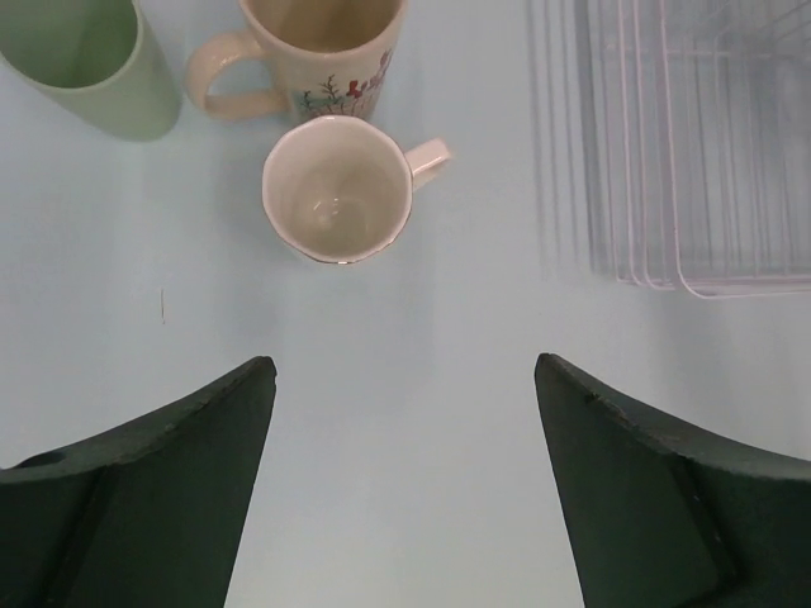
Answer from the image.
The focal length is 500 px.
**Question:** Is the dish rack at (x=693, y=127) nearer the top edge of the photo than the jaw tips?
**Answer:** Yes.

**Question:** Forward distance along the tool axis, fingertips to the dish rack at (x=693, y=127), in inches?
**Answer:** Estimated 13 inches.

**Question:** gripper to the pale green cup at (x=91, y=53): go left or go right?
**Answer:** For the pale green cup at (x=91, y=53), it's left.

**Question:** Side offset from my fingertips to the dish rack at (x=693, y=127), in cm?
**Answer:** Estimate: 26 centimeters right.

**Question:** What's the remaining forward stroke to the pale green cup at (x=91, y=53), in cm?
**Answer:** Still 26 centimeters.

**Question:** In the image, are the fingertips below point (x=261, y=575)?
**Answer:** No.

